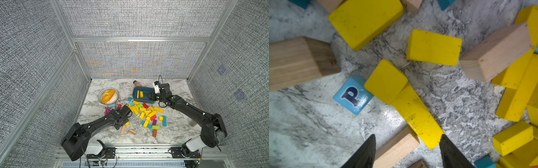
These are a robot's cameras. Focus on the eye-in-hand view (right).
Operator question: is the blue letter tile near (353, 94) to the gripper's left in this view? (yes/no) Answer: Yes.
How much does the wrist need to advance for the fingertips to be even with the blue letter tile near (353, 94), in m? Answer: 0.016 metres.
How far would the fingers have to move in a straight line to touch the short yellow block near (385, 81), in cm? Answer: 5.8 centimetres.
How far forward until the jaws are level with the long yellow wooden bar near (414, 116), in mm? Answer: 23 millimetres.
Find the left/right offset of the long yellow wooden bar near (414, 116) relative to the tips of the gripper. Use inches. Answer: 0.4 inches right.
